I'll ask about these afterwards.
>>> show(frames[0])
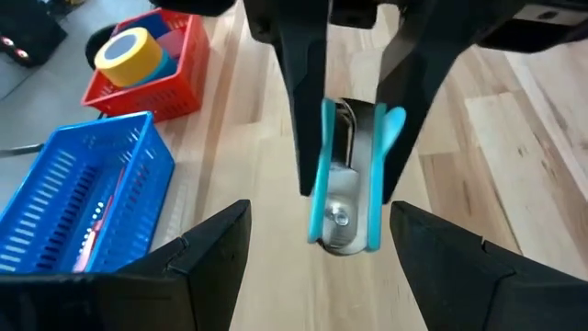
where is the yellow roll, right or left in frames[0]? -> left
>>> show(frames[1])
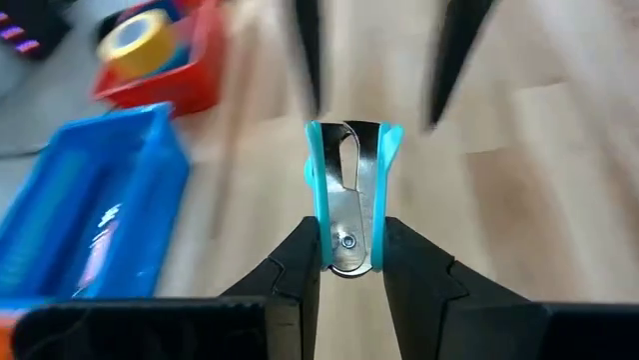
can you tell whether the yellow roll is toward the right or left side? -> left
